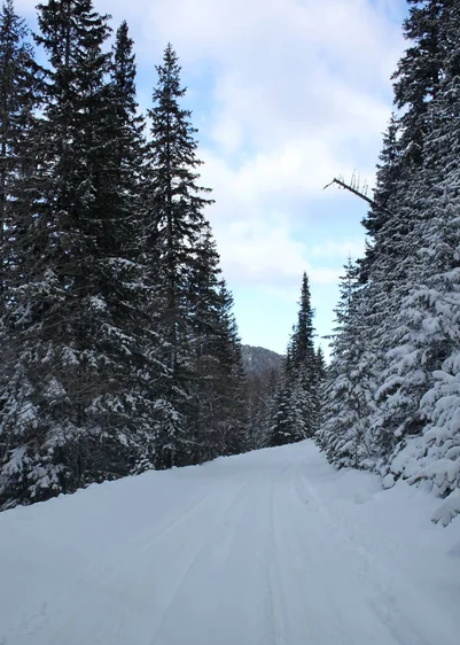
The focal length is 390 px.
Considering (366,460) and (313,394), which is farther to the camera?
(313,394)

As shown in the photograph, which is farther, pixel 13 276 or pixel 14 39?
pixel 14 39

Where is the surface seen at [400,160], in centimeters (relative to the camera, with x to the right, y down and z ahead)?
(750, -712, 1722)

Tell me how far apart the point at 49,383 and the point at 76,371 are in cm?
157

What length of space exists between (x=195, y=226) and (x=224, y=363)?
1182 cm

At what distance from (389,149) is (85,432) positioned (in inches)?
839

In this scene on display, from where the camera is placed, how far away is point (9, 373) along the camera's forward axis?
7.65 m

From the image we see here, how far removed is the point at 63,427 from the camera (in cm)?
991

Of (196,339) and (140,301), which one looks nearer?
(140,301)

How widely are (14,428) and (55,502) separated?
1.71 metres

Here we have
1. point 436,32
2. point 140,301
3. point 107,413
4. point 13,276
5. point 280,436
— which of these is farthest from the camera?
point 280,436

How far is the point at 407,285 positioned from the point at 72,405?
9721 mm

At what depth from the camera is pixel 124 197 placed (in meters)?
12.7

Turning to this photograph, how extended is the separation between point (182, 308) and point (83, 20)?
10.7 m

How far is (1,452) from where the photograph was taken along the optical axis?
9828 mm

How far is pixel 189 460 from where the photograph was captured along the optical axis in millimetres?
21618

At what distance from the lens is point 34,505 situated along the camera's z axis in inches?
266

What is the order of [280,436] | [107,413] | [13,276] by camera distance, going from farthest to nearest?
[280,436] > [107,413] > [13,276]

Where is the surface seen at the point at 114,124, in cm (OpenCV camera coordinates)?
(-386, -658, 1296)

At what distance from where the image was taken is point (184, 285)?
688 inches

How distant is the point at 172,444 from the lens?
16071mm

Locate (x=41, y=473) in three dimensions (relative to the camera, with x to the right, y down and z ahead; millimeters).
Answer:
(-4881, 3915, 9972)

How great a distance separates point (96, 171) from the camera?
40.0ft
